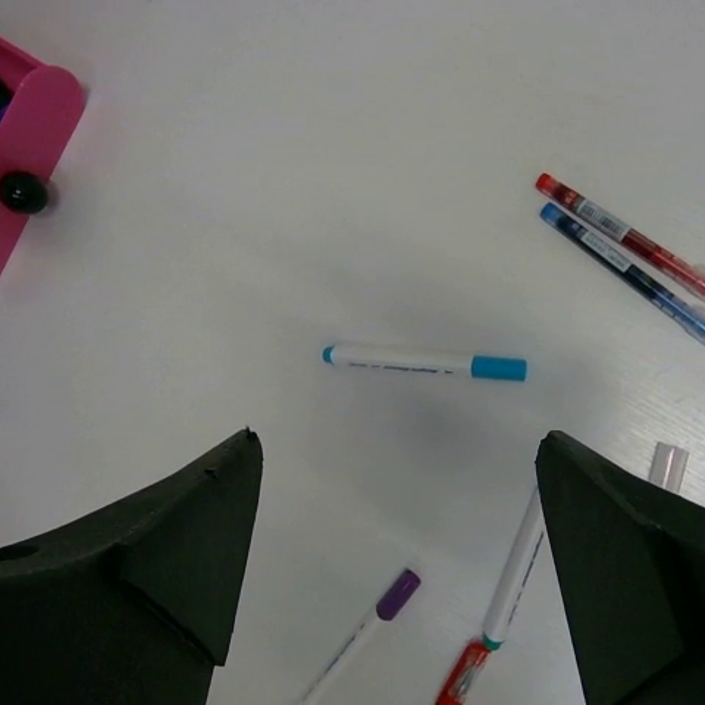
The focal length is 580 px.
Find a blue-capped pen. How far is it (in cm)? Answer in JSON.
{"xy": [698, 322], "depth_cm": 30.2}
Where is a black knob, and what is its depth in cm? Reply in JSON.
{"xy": [22, 191], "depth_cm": 39.8}
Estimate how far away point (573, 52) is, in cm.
33.0
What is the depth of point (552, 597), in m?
0.32
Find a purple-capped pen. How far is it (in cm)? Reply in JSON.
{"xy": [407, 583], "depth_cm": 33.5}
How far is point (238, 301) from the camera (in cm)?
38.1
